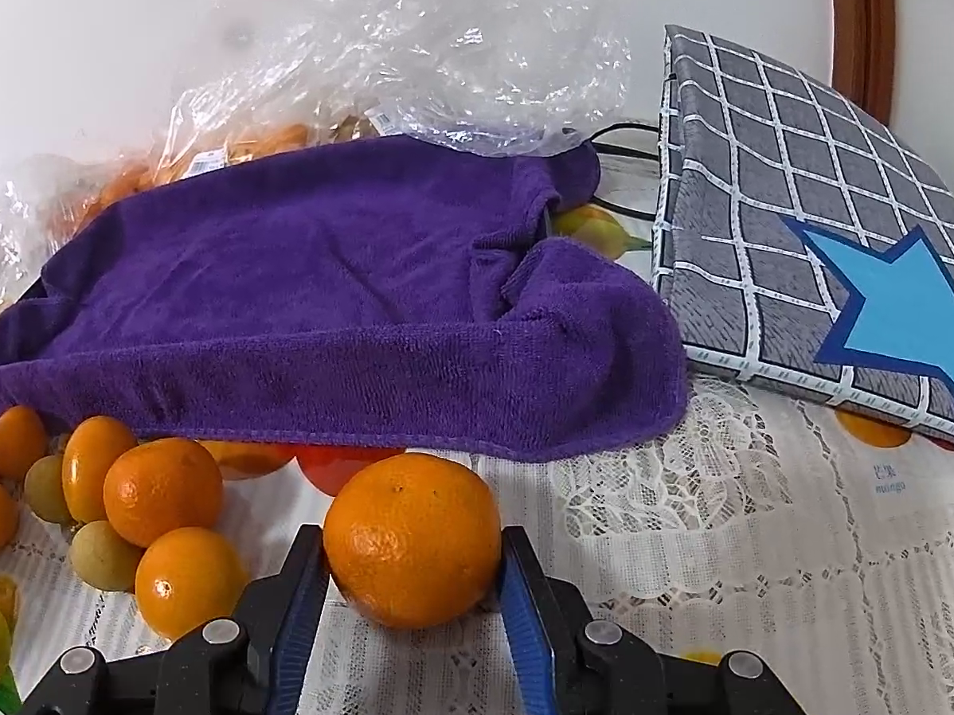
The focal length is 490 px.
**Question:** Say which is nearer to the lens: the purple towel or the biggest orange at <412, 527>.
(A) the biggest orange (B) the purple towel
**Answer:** A

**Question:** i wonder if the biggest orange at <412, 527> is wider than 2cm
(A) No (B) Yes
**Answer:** B

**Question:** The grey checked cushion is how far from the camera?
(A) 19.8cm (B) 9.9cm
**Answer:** A

